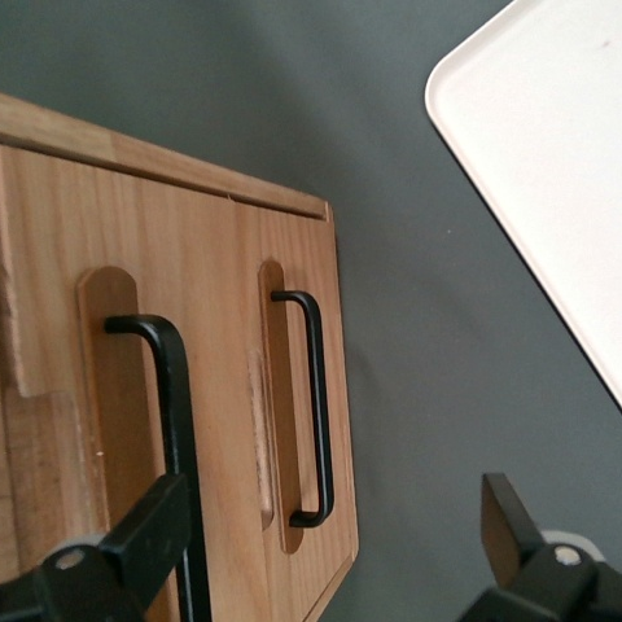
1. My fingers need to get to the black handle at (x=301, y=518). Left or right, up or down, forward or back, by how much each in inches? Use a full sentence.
Along the gripper's own axes, the black handle at (x=301, y=518) is offset from the fingertips by 1.3 inches to the left, 4.7 inches down and 7.3 inches forward.
